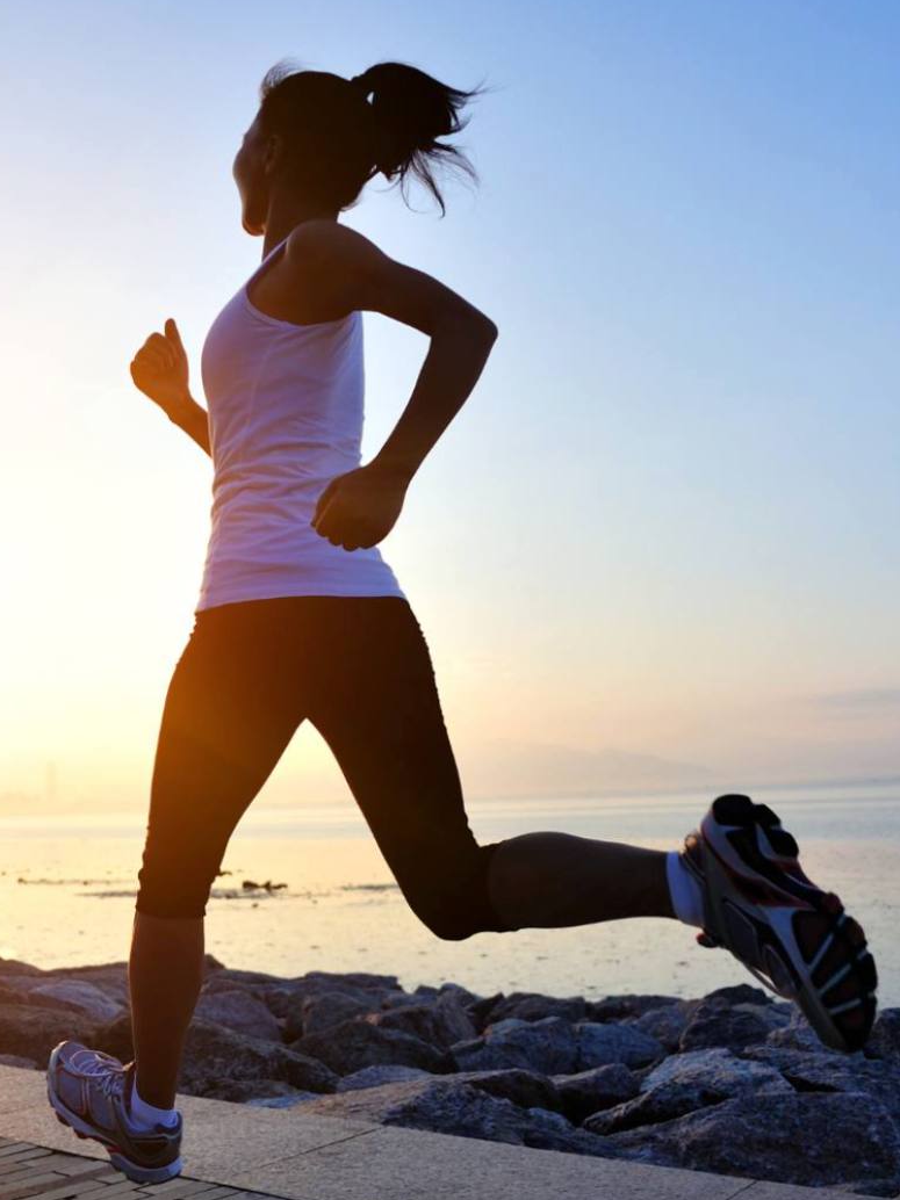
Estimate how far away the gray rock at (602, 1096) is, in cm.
652.3
